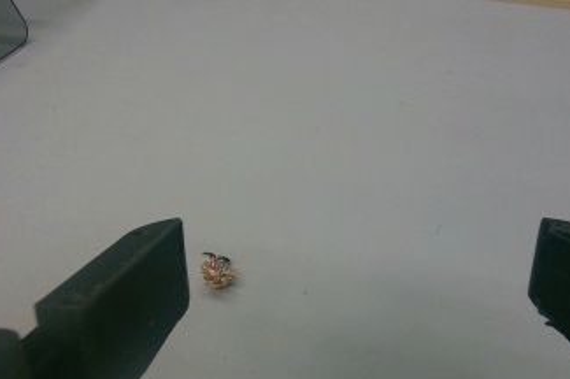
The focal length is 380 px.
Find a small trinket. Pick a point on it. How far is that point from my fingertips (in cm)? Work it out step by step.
Where the fingertips would meet: at (352, 232), depth ≈ 11.2 cm
Small trinket: at (216, 269), depth ≈ 16.9 cm
Ahead = object depth - fingertip depth = 16.9 - 11.2 = 5.7 cm
Right of the fingertips ≈ -5.6 cm
Down from the fingertips ≈ 2.0 cm
Total distance = √(ahead² + right² + down²) = √(5.7² + (-5.6)² + 2.0²) = 8.2 cm
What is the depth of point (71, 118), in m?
0.255
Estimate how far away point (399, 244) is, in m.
0.185
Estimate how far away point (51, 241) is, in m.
0.192
